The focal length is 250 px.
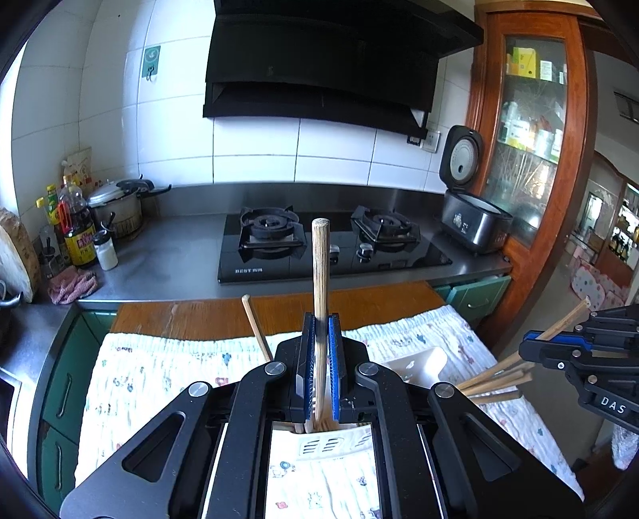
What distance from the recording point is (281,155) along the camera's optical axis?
0.89 meters

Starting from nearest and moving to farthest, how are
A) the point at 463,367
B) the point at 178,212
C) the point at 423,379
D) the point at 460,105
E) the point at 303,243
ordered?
the point at 423,379 → the point at 463,367 → the point at 303,243 → the point at 178,212 → the point at 460,105

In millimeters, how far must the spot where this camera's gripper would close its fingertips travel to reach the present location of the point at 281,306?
390

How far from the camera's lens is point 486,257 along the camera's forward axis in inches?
33.95

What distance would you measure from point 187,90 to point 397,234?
94.7 centimetres

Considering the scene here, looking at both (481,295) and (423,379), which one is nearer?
(423,379)

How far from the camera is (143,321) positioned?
397mm

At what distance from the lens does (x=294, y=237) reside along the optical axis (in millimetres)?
751

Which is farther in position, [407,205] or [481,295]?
[407,205]

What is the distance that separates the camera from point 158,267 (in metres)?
0.57

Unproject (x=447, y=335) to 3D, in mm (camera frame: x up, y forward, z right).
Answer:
(-167, 462, 267)

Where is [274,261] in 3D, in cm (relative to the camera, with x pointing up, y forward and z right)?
(-1.0, 66.6, -13.2)

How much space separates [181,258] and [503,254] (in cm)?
125.2

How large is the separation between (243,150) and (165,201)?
0.37 m

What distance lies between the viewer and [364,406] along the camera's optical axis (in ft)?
0.21

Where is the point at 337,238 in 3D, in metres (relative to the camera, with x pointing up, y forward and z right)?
(0.066, 0.828, 0.050)

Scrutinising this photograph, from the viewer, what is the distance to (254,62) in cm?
59.4

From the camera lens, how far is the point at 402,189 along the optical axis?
1.09m

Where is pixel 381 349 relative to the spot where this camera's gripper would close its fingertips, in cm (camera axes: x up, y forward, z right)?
(-13.3, 29.4, 10.9)

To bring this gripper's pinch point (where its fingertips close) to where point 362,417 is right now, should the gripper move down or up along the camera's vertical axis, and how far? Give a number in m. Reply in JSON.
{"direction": "down", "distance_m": 0.017}

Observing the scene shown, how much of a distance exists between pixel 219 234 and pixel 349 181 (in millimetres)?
585

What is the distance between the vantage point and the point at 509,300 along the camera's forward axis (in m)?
0.87

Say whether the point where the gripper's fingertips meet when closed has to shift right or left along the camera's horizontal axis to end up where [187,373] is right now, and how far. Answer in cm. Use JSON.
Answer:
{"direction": "left", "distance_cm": 22.1}

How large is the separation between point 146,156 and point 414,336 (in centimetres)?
106.3

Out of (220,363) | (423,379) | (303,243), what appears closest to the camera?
(423,379)

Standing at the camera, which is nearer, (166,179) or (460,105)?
(166,179)

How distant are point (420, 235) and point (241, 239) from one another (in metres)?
0.68
